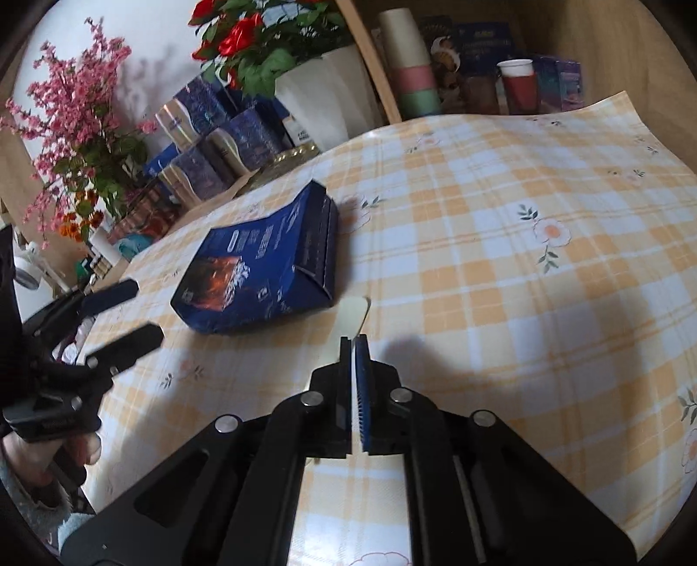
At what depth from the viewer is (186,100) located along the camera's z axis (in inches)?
19.14

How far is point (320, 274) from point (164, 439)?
0.195 metres

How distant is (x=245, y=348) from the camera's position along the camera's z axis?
0.191m

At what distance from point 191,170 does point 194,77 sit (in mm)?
352

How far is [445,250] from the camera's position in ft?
0.597

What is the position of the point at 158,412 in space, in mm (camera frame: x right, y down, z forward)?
(-174, 122, 178)

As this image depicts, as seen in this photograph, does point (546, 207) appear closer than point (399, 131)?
Yes

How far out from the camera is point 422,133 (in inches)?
13.25

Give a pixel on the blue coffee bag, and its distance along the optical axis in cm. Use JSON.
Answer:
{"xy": [261, 274], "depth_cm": 22.1}

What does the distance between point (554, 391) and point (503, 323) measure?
49 mm

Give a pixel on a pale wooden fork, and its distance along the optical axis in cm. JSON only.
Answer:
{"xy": [353, 311], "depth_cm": 17.8}

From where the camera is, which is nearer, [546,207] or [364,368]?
[364,368]

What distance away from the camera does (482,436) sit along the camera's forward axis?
0.056 m

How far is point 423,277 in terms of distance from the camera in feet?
0.571

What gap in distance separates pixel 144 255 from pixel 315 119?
531mm

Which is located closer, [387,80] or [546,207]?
[546,207]

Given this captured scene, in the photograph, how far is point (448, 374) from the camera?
0.411 feet

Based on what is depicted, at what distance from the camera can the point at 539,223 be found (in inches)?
6.35

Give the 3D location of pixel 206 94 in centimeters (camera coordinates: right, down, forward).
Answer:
(-35.5, -46.2, 48.3)
